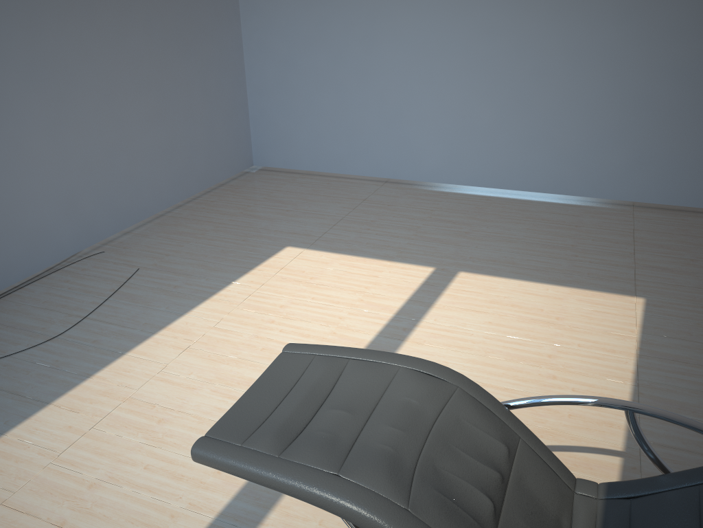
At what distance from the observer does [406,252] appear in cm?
469

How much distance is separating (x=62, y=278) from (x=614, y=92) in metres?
4.71

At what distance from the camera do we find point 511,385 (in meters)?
3.11

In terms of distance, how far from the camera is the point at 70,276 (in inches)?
174

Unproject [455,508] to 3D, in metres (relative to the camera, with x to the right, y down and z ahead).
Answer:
(0.28, 0.65, 1.62)

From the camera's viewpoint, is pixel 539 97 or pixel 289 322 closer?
pixel 289 322

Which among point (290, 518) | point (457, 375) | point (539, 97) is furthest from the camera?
point (539, 97)

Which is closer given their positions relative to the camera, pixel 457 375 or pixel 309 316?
pixel 457 375

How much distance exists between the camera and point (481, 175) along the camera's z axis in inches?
236

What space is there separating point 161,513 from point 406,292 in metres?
2.17

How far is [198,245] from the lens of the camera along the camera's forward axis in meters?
4.90

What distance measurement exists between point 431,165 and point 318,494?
195 inches

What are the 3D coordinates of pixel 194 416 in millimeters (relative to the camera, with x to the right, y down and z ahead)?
(-756, 736, 2933)

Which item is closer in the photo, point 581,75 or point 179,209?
point 581,75

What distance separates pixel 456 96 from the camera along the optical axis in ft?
19.0

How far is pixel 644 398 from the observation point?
299 cm

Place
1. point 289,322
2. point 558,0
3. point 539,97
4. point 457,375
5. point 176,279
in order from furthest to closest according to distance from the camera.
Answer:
point 539,97 > point 558,0 > point 176,279 > point 289,322 > point 457,375

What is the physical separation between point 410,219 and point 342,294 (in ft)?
4.99

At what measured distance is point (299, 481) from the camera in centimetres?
157

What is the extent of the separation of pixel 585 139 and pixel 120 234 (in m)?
4.16

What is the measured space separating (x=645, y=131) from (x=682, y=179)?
536 millimetres

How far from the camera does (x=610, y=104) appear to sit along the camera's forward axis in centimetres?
530

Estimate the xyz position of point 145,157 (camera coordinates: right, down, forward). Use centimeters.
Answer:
(-178, -93, 528)
